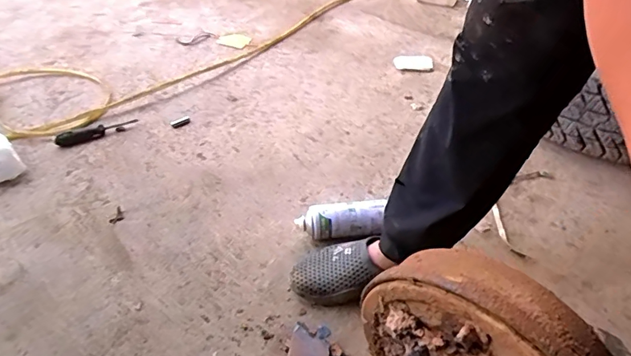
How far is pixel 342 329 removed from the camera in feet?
2.48

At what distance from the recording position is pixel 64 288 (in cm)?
79.8

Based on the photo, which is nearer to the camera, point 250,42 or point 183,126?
point 183,126

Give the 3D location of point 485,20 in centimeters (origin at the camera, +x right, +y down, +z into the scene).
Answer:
(17.9, -16.5, 47.6)

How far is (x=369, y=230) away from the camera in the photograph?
866mm

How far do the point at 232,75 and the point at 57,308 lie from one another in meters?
0.78

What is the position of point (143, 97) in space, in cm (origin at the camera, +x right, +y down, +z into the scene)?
(-45.8, -21.4, 120.3)

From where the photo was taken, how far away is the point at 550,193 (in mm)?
963

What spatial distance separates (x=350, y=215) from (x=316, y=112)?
16.52 inches

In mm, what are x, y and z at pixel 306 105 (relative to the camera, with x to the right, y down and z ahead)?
(-24, -195, 1214)

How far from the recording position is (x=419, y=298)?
493mm

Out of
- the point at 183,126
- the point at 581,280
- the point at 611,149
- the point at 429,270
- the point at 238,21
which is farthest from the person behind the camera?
the point at 238,21

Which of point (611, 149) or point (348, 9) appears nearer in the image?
point (611, 149)

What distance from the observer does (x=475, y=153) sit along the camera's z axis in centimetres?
59.1

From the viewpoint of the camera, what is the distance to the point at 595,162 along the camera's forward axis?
995 mm

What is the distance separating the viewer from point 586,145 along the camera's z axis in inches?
38.65

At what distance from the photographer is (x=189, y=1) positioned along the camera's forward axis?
168.8cm

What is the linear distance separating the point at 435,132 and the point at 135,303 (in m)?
0.57

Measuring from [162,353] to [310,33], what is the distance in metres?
1.10

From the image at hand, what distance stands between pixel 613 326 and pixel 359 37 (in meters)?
1.06

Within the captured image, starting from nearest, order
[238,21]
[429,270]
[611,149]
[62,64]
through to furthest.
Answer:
1. [429,270]
2. [611,149]
3. [62,64]
4. [238,21]

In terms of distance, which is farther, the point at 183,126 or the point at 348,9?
the point at 348,9

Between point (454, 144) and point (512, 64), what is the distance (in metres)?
0.13
